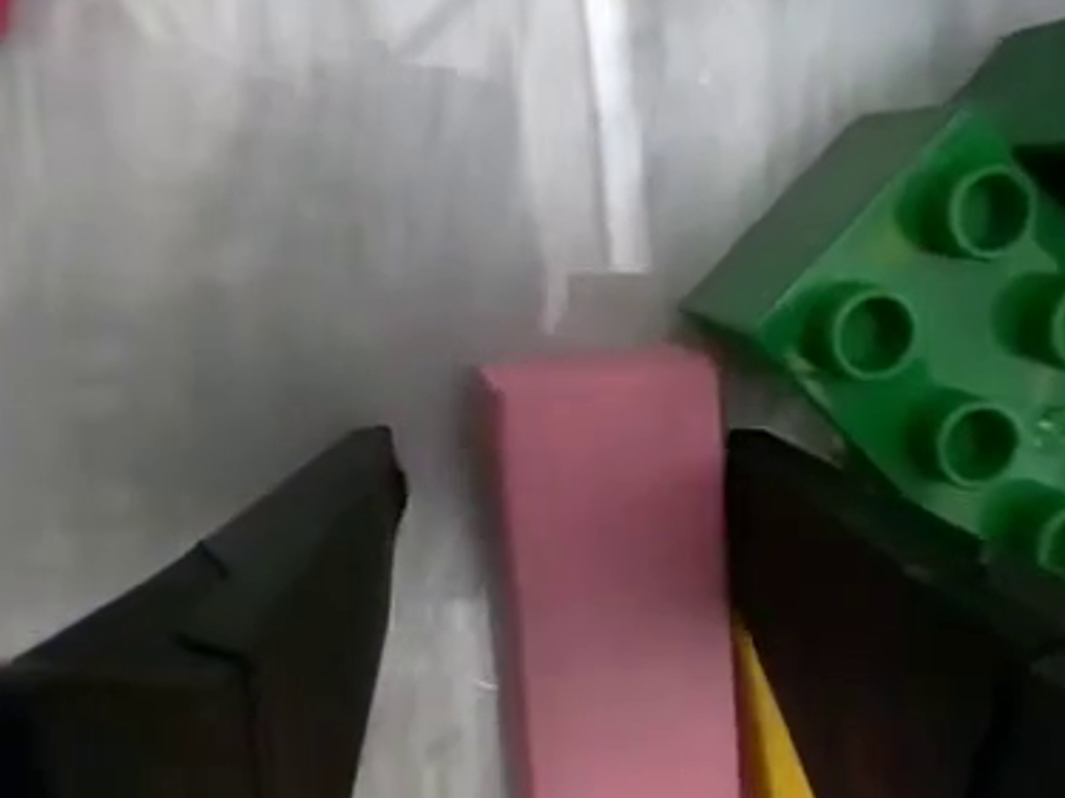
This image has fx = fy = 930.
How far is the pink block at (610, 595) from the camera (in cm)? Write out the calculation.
Actual size ≈ 2.3 cm
Opposite edges: (505, 601), (726, 590)
Size in pixels = √((726 - 505)² + (601 - 590)²) = 221 px
Depth = focal length × actual size / size in pixels = 930 × 2.3 / 221 = 9.7 cm
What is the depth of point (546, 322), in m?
0.103
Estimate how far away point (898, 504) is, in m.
0.084
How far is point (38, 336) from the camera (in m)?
0.097
